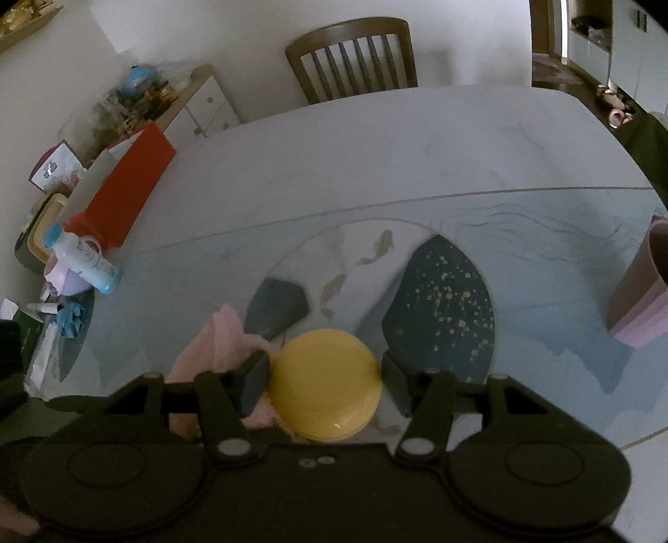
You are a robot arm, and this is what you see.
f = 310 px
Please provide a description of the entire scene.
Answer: A large table with a pale, marble-like surface and a decorative design fills most of the view, and a black gripper is in the foreground beside a round yellow object and a pink cloth. A red box, a bottle and assorted small items are gathered on the left, while a pink cup stands on the right. A wooden chair and white cabinets are visible in the background.
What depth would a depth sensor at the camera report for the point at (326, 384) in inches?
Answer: 5.0 in
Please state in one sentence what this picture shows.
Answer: The picture shows a black gripper positioned at a round yellow object above a marble-patterned table, with various household items around it.
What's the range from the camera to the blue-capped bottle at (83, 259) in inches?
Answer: 14.7 in
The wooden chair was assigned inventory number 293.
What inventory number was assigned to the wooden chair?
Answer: 293
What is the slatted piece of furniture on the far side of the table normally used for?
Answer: Sitting on
